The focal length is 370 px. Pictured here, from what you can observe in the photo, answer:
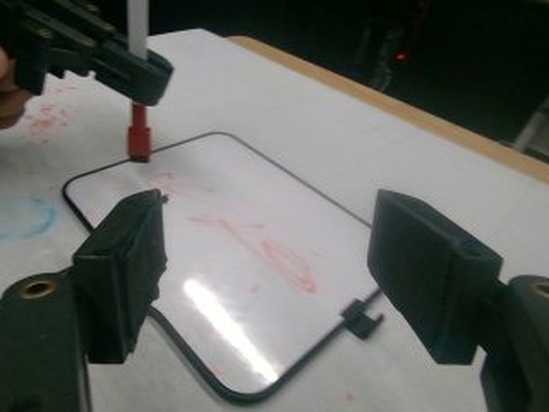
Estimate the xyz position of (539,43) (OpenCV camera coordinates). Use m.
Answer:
(0.922, -0.569, 1.398)

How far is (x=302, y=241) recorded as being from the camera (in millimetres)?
252

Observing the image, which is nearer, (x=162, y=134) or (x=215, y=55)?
(x=162, y=134)

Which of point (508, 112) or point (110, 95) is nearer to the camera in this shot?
point (110, 95)

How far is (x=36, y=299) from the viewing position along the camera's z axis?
59 millimetres

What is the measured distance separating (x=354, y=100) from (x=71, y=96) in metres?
0.322

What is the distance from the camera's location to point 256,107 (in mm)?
411

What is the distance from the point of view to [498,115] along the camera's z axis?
1563 mm

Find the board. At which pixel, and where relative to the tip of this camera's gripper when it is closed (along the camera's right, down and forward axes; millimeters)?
(218, 198), offset (-39, -12, 159)

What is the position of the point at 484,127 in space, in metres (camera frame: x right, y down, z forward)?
(0.858, -0.322, 1.619)

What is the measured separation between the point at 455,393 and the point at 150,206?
0.602 ft

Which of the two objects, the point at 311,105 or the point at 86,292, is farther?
the point at 311,105

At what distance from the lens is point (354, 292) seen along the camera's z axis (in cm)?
22.5

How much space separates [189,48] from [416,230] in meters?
0.519

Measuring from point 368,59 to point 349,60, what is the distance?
0.504 feet

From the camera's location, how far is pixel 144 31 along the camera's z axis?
20.4 cm

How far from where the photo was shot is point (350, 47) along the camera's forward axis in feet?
5.398

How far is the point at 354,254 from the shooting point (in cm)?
25.1
